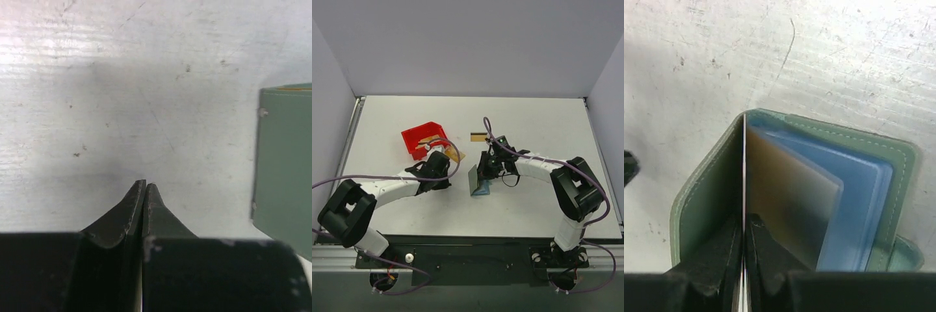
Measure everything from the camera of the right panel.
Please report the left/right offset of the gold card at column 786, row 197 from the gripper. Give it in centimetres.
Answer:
right: 1.9 cm
